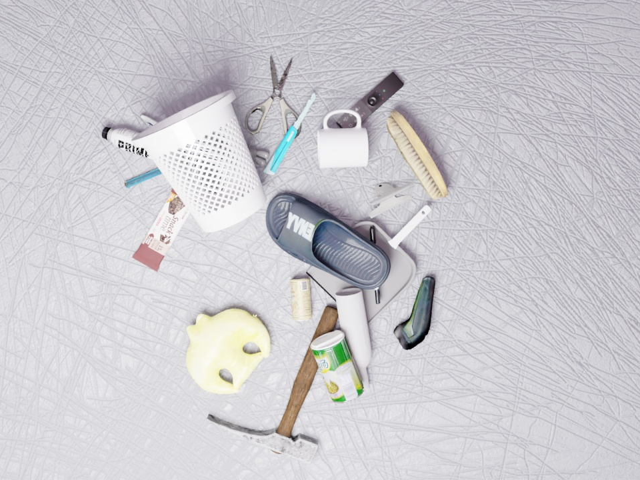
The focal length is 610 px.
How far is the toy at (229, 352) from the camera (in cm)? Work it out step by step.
Opposite edges: (229, 308), (229, 394)
Actual size: about 16.3 cm
Apparent size = 394 - 308 = 86 px
Depth = focal length * actual size / apparent size = 610 * 16.3 / 86 = 115.6 cm
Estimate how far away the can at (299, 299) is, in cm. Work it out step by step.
Opposite edges: (300, 278), (302, 321)
Actual size: about 8.3 cm
Apparent size = sqrt((302 - 300)^2 + (321 - 278)^2) = 43 px
Depth = focal length * actual size / apparent size = 610 * 8.3 / 43 = 117.7 cm
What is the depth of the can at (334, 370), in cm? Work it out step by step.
Opposite edges: (324, 334), (349, 400)
Actual size: about 13.3 cm
Apparent size = sqrt((349 - 324)^2 + (400 - 334)^2) = 71 px
Depth = focal length * actual size / apparent size = 610 * 13.3 / 71 = 114.3 cm
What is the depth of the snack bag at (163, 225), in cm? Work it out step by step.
Opposite edges: (181, 200), (143, 264)
Actual size: about 14.4 cm
Apparent size = sqrt((181 - 143)^2 + (264 - 200)^2) = 74 px
Depth = focal length * actual size / apparent size = 610 * 14.4 / 74 = 118.7 cm
